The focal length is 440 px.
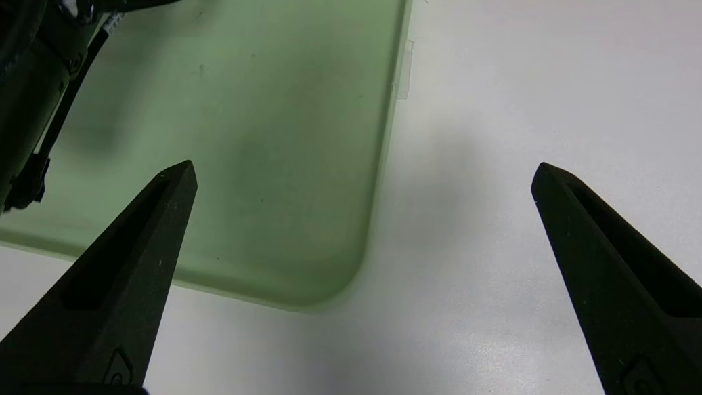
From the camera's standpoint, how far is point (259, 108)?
0.236 meters

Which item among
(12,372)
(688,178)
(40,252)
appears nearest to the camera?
(12,372)

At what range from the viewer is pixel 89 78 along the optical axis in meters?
0.250

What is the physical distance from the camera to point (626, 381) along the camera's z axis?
8.8 cm

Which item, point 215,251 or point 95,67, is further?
point 95,67

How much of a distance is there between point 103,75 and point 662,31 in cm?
29.8

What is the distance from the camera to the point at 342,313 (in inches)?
8.53

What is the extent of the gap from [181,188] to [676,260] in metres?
0.213

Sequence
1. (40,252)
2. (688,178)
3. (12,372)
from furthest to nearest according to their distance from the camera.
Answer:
(40,252) > (688,178) > (12,372)

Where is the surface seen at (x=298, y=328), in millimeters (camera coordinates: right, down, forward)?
(-26, 65, 218)

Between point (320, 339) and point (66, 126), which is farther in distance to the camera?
point (66, 126)

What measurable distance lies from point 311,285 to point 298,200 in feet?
0.142

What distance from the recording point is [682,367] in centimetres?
7.3

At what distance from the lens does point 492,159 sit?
0.221 metres

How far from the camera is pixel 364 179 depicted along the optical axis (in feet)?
0.735

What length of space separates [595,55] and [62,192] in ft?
0.963

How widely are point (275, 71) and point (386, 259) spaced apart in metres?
0.117

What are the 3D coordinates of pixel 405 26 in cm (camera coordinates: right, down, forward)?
(2.8, -9.0, 23.4)

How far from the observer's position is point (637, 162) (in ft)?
0.701

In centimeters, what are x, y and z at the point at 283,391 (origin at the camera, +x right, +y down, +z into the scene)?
(-3.4, 9.6, 21.5)

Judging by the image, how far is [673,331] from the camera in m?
0.077

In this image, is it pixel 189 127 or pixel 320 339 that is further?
pixel 189 127

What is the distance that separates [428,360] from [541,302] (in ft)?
0.191
